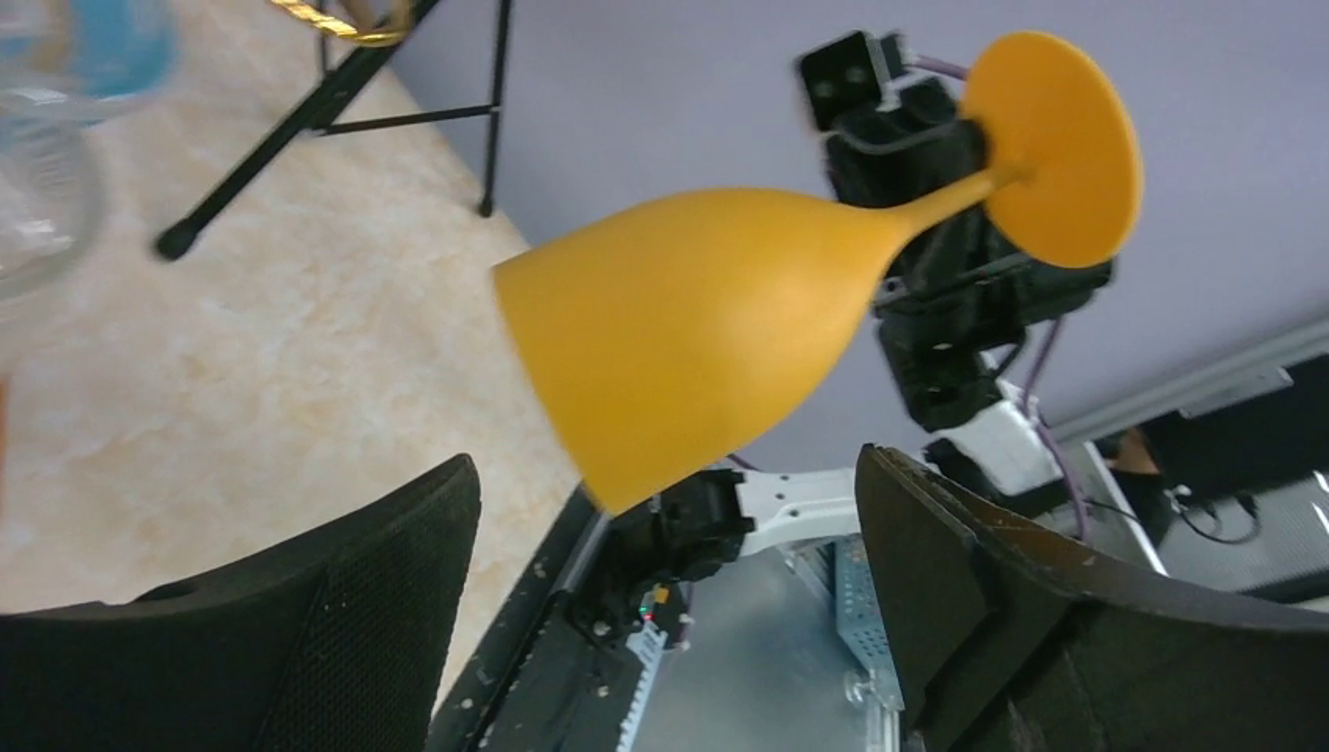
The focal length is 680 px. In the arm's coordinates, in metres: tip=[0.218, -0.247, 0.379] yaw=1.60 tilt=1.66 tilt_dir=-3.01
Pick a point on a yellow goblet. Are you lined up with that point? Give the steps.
Yellow goblet: pixel (706, 336)
Spot straight below the gripper: below the picture
Gap right in the picture ≈ -0.005 m
Gap up in the picture ≈ 0.028 m
Picture right, in the arm's axes = (cos(yaw), sin(yaw)) = (cos(1.60), sin(1.60)) = (-0.029, 1.000)
Picture up, in the arm's axes = (-sin(yaw), cos(yaw)) = (-1.000, -0.029)
Move = gap right × picture right + gap up × picture up = -0.005 × (-0.029, 1.000) + 0.028 × (-1.000, -0.029) = (-0.028, -0.006) m
Target = tip + move = (0.218, -0.247) + (-0.028, -0.006) = (0.190, -0.253) m
Distance to move = √((-0.028)² + (-0.006)²) = 0.029 m
Lined up (within 0.02 m)? 0.029 ≥ 0.02, so no
